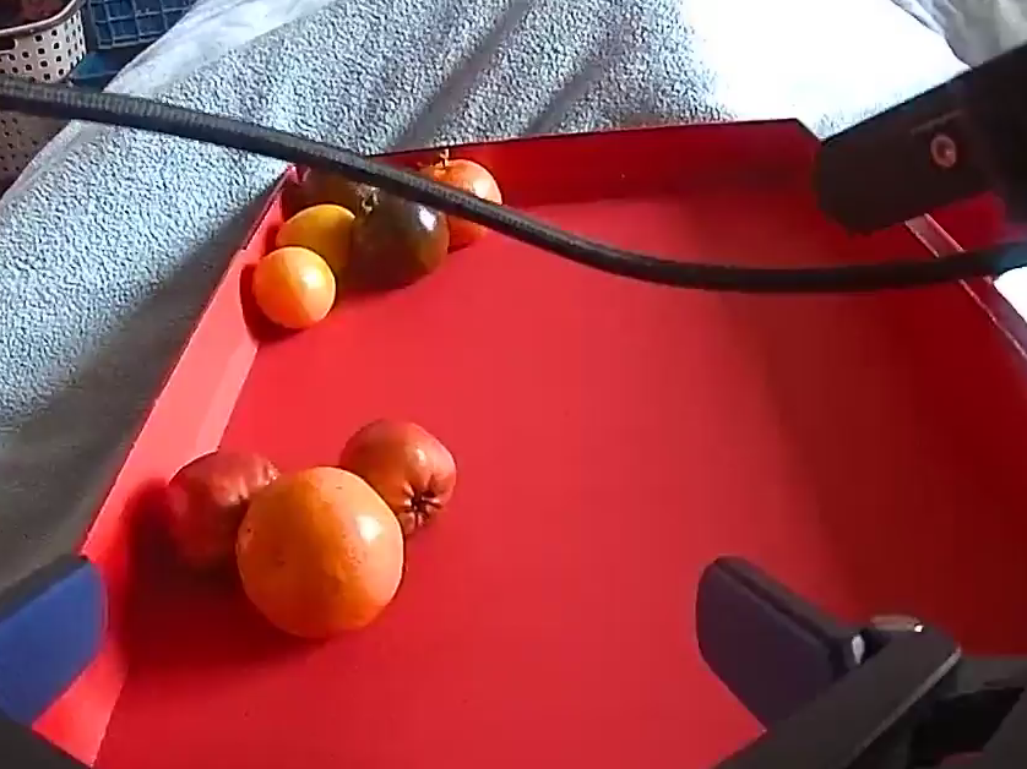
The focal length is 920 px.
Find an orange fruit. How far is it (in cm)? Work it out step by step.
Position in the image: (319, 547)
Edges: (239, 572), (401, 532)
Size in the image = √((401 - 239)² + (572 - 532)²) = 167 px
Real size ≈ 4.0 cm
Depth = focal length × real size / size in the image = 920 × 4.0 / 167 = 22.0 cm
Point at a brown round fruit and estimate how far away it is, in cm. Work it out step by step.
Position in the image: (401, 459)
Edges: (365, 425), (442, 509)
Size in the image = √((442 - 365)² + (509 - 425)²) = 114 px
Real size ≈ 3.1 cm
Depth = focal length × real size / size in the image = 920 × 3.1 / 114 = 25.0 cm
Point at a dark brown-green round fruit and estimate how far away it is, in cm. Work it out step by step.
Position in the image: (401, 238)
Edges: (352, 242), (449, 242)
Size in the image = 449 - 352 = 97 px
Real size ≈ 3.9 cm
Depth = focal length × real size / size in the image = 920 × 3.9 / 97 = 37.0 cm
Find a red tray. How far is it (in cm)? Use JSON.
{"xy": [884, 453], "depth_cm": 24.0}
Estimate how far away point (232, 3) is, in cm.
91.0
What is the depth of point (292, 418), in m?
0.306
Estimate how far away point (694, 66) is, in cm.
41.3
